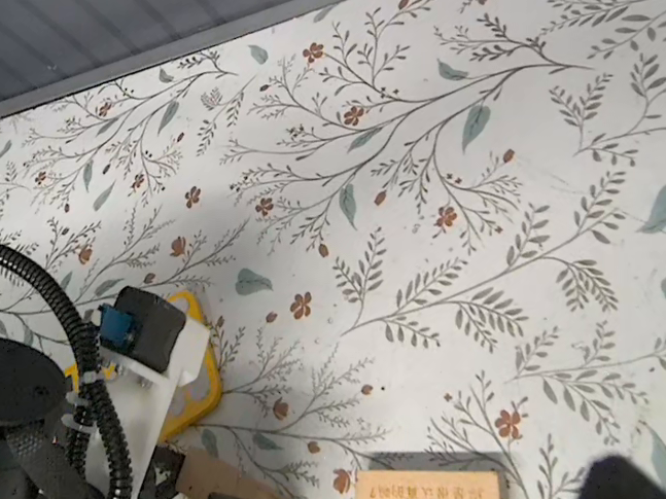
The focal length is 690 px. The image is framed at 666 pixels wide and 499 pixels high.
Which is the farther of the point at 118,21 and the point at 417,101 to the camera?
the point at 118,21

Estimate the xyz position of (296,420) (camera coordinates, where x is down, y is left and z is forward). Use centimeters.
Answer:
(9.1, 2.6, 44.5)

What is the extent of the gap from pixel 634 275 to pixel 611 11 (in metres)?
0.16

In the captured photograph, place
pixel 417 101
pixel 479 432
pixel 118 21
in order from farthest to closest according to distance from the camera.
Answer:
pixel 118 21
pixel 417 101
pixel 479 432

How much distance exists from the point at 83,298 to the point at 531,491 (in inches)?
14.40

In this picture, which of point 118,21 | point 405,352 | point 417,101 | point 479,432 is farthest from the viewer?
point 118,21

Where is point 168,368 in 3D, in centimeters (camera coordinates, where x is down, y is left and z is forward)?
(5.3, 8.4, 35.3)

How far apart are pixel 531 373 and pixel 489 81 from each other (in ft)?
0.57

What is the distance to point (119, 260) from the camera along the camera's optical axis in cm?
56.8

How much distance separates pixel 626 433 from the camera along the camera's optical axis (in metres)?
0.36

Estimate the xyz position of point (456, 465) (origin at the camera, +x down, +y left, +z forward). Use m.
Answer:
(0.098, -0.059, 0.394)

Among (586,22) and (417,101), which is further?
(417,101)

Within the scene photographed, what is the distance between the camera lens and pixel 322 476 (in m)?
0.42

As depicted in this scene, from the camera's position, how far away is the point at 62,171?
2.138ft

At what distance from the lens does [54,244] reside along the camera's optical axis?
0.62 meters

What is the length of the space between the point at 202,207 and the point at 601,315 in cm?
29.3

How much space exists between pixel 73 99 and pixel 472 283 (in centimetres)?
47.0

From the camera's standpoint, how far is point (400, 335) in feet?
1.42

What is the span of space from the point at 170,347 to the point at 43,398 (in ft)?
0.27

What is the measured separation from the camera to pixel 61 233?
2.030 feet

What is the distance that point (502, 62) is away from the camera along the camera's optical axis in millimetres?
458

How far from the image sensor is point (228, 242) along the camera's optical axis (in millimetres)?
520

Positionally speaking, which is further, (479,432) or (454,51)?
(454,51)
